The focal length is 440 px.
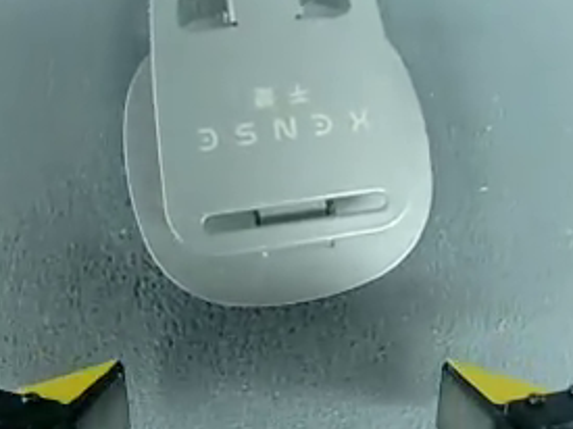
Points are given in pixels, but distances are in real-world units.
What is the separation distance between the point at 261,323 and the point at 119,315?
41 mm

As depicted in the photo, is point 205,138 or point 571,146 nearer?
point 205,138

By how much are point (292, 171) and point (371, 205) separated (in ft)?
0.067

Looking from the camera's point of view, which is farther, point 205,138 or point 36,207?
point 36,207

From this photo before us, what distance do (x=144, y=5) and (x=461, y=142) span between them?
108 mm

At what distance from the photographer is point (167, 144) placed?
0.319ft

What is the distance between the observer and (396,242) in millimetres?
123

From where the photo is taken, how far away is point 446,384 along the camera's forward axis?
0.097 meters

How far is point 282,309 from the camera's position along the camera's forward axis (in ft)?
0.395

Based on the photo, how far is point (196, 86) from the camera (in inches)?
3.89

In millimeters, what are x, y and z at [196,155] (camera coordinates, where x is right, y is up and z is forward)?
(-20, 13, 98)

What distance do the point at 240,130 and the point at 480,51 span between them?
0.289 feet

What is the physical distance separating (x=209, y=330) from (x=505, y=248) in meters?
0.094

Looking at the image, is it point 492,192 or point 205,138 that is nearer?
point 205,138

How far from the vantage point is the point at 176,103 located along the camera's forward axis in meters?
0.098

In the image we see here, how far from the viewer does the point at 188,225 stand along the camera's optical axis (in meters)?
0.097

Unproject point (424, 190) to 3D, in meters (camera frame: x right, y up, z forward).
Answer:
(0.040, 0.007, 0.123)

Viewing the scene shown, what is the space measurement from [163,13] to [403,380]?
0.123 m

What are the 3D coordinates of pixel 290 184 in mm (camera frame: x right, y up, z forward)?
(1, 7, 99)

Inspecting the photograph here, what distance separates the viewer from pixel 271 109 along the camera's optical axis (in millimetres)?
100

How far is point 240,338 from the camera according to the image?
0.120 meters
